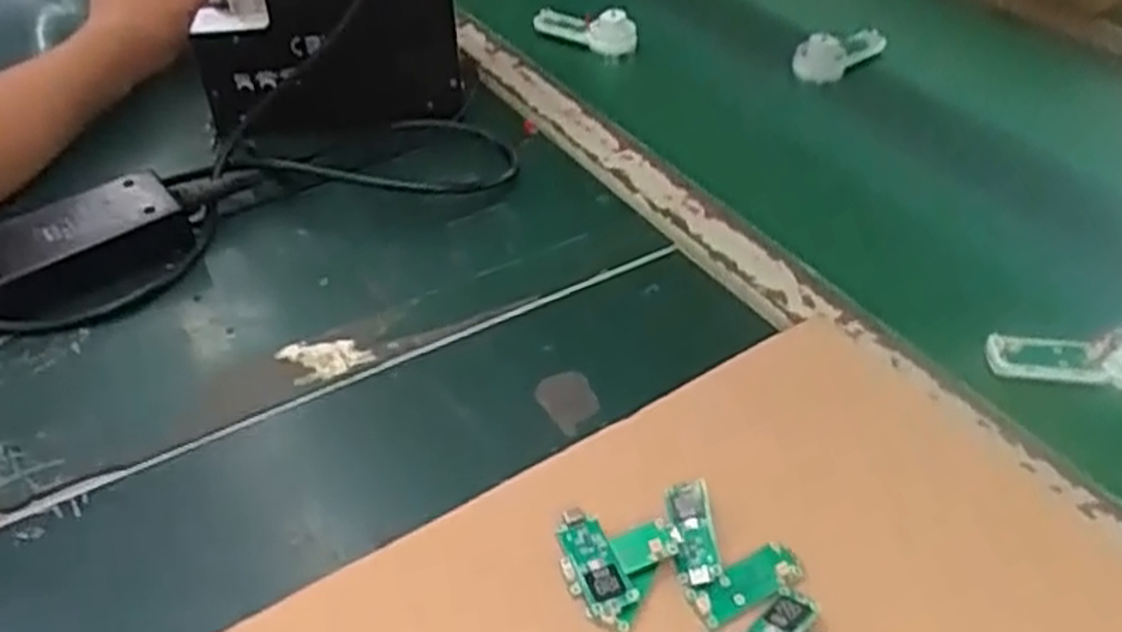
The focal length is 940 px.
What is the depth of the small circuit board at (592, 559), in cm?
39.7
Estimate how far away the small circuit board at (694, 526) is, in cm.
40.6
